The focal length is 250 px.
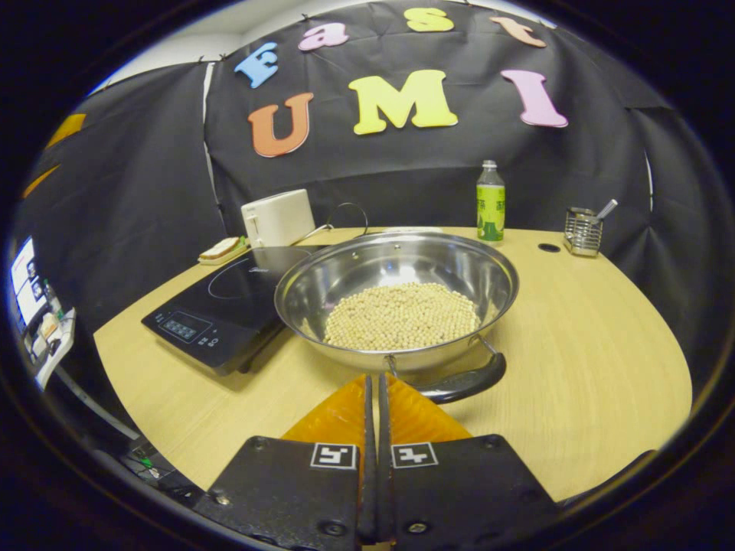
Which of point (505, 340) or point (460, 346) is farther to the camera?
point (505, 340)

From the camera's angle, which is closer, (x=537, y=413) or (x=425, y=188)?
(x=537, y=413)

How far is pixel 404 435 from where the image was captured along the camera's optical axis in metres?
0.080

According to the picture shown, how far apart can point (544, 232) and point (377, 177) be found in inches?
22.84

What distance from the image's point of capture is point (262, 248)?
0.544 m

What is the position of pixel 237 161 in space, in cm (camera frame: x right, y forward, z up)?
(-55.7, 85.0, 56.1)

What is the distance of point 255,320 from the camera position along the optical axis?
260mm

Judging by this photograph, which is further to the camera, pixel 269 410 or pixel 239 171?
pixel 239 171

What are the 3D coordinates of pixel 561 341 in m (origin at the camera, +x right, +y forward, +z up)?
(0.217, 0.204, -0.082)

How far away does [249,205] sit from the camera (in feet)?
1.944

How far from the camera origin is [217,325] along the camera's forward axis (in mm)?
252

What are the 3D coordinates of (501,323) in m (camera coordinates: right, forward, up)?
(0.162, 0.261, -0.064)

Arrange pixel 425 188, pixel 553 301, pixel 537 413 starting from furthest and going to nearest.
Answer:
1. pixel 425 188
2. pixel 553 301
3. pixel 537 413

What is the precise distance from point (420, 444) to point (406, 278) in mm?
310

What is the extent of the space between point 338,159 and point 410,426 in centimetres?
91.7

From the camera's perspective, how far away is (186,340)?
8.77 inches

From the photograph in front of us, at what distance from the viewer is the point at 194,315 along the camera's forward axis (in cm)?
27.6

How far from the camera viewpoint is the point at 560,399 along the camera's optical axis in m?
0.140

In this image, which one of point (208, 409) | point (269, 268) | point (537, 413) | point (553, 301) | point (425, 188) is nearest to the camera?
point (537, 413)

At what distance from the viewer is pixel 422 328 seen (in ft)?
0.878

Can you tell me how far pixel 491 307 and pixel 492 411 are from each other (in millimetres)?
135

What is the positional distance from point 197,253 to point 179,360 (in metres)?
0.927

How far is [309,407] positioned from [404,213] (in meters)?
0.765
